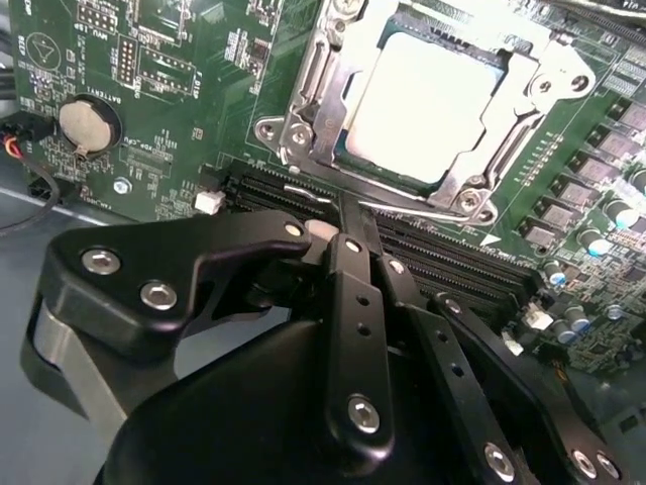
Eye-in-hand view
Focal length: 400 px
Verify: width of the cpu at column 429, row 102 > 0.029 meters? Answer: yes
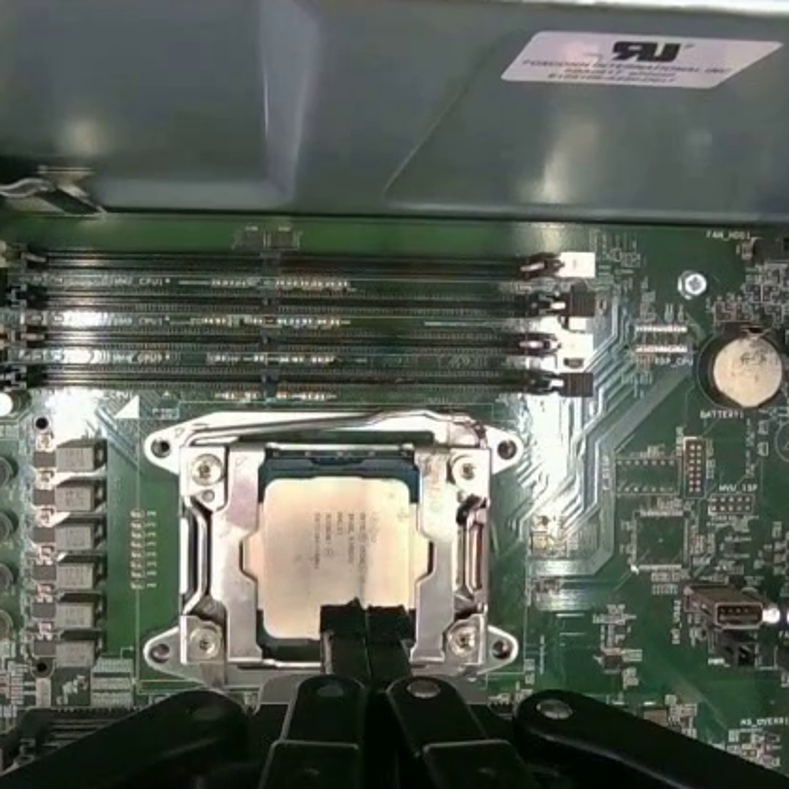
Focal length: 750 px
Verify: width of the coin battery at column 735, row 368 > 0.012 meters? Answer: yes
